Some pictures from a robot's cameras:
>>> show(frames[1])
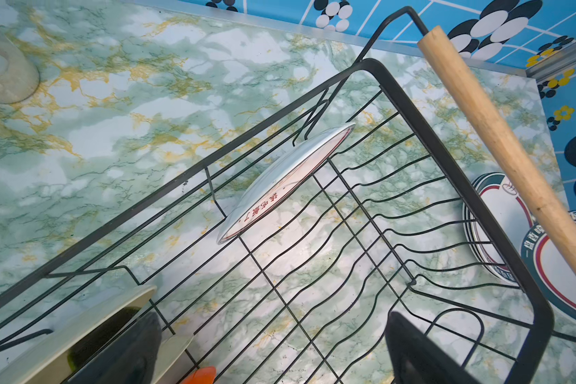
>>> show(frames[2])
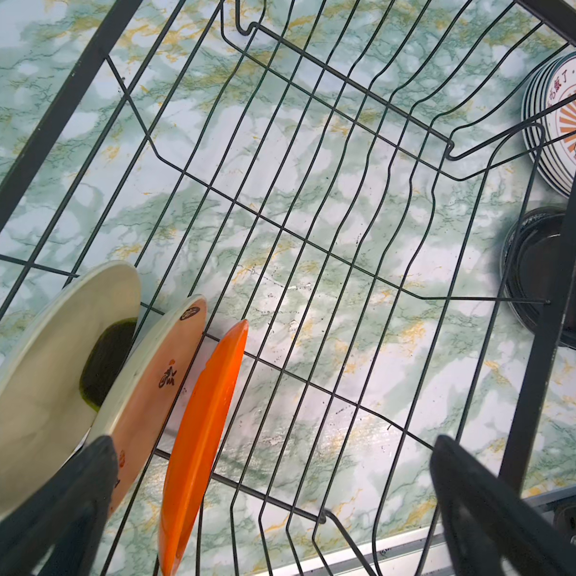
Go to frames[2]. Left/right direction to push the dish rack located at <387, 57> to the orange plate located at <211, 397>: left.
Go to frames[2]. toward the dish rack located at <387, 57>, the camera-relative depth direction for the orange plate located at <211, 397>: farther
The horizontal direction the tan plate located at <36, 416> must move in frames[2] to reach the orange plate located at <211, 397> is right.
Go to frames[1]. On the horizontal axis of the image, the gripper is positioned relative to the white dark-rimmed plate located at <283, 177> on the left.
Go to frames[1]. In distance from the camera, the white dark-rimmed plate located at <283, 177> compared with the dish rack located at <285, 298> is closer.
